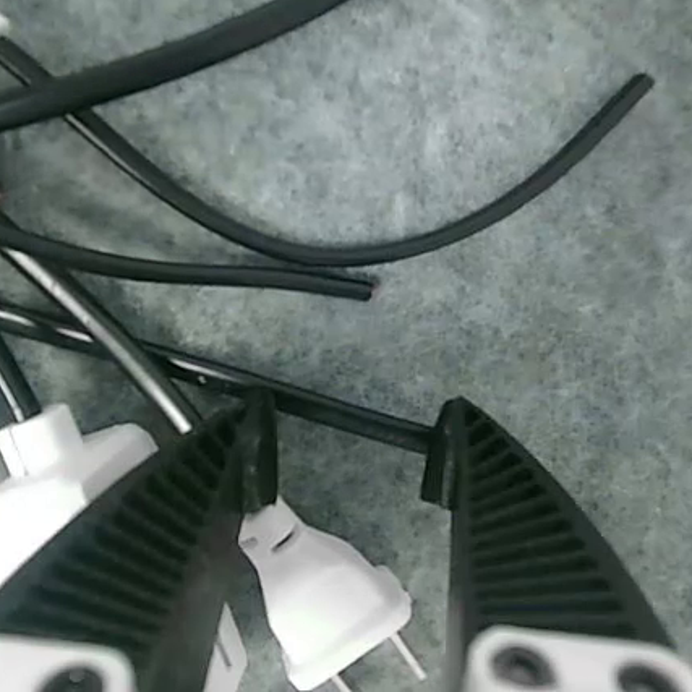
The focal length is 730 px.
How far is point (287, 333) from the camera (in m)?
0.131
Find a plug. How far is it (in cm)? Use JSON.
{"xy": [336, 606], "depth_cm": 11.9}
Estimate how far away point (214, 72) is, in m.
0.125
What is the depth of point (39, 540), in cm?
9.9
